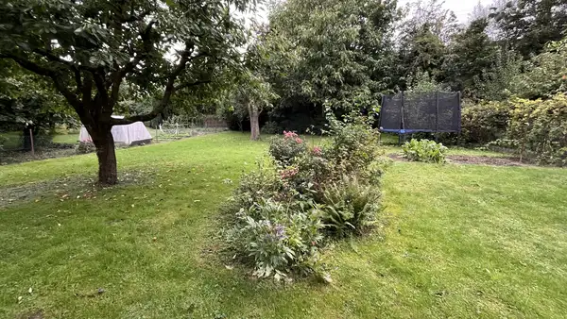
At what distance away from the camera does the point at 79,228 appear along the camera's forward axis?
115 inches

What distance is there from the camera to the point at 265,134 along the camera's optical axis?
15789 mm

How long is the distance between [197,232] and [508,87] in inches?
438

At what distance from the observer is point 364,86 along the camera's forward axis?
1238 centimetres

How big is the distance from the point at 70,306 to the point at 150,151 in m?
8.26

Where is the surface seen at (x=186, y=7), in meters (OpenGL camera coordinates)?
(-1.24, 1.95, -3.45)

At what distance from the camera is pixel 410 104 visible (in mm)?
9508

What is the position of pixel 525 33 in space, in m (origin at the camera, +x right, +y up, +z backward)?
(11.23, 5.84, -12.48)

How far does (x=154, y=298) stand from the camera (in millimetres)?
1911

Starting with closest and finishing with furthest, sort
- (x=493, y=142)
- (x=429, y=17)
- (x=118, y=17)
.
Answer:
(x=118, y=17) < (x=493, y=142) < (x=429, y=17)

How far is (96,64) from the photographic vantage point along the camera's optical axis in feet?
7.81

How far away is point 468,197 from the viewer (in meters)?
3.88

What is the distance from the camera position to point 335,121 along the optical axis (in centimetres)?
412

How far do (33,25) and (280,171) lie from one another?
2665 millimetres

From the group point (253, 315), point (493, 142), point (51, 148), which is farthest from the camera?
point (51, 148)

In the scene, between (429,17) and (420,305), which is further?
(429,17)

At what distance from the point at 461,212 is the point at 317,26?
10114 millimetres

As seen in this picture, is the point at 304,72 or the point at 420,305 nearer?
the point at 420,305

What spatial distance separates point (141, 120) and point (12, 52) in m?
1.69

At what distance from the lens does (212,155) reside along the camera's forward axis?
8055mm

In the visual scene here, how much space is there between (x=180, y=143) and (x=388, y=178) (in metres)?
9.38

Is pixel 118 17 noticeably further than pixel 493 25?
No

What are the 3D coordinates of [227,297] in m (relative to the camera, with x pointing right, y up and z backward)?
(-0.40, -0.99, -1.93)
